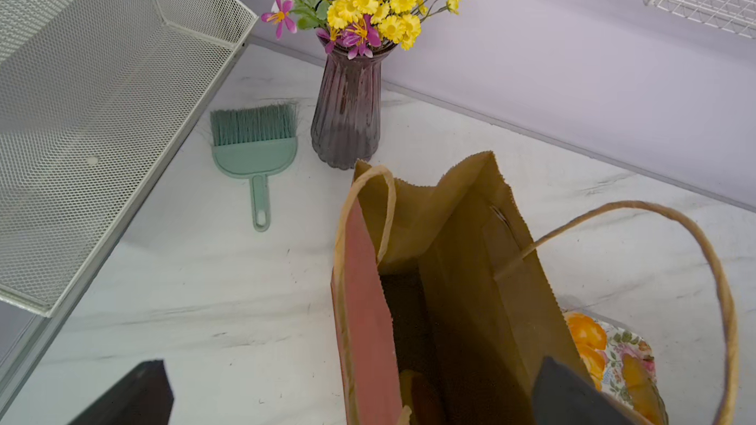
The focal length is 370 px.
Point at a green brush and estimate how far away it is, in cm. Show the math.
Position in the image: (256, 143)
Edge pixels: (252, 108), (260, 231)
Size in pixels = √((260 − 252)² + (231 − 108)²) = 123 px
Actual size ≈ 18.8 cm
Distance = focal length × actual size / size in pixels = 370 × 18.8 / 123 = 56.6 cm
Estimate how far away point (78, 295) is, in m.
0.431
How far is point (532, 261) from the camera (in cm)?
23.1
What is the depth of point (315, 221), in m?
0.505
